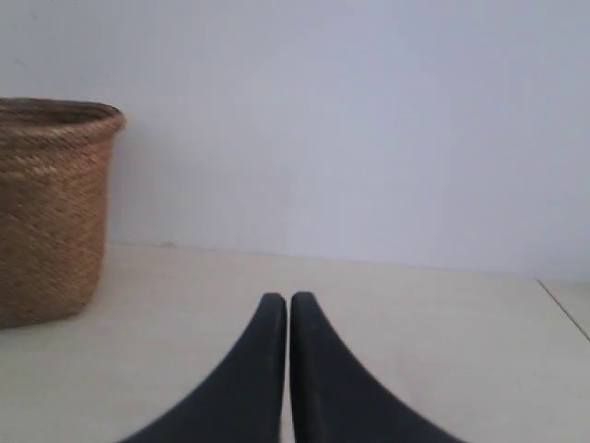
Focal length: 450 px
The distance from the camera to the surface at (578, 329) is 0.60 m.
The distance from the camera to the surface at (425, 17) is 0.60 m.
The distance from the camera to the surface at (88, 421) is 0.41 m.
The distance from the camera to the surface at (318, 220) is 0.72 m.
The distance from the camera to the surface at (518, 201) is 0.69 m.
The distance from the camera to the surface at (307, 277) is 0.68 m.
